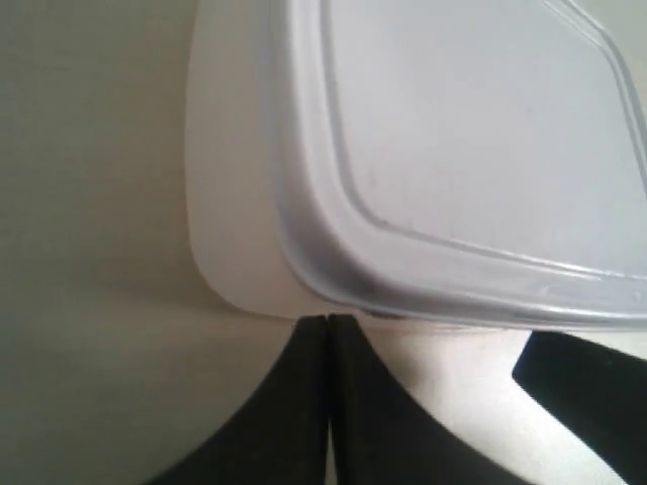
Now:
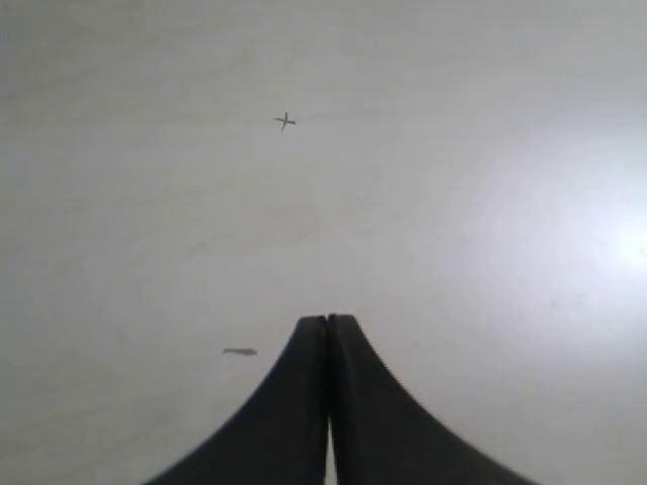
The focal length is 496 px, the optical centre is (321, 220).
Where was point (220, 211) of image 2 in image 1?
out of view
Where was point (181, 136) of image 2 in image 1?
out of view
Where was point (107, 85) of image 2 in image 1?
out of view
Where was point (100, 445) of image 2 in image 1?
out of view
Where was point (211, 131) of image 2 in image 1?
out of view
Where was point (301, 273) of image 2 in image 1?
out of view
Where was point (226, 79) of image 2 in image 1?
out of view
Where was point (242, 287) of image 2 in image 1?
out of view
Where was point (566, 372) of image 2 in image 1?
out of view
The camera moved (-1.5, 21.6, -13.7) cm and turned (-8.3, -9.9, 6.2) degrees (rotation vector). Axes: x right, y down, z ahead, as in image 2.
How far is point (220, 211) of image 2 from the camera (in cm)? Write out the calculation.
In image 1: out of view, so can't triangulate
Depth by eye ≈ 20.5 cm
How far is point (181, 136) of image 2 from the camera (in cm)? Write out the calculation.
In image 1: out of view, so can't triangulate
Depth by eye ≈ 20.5 cm
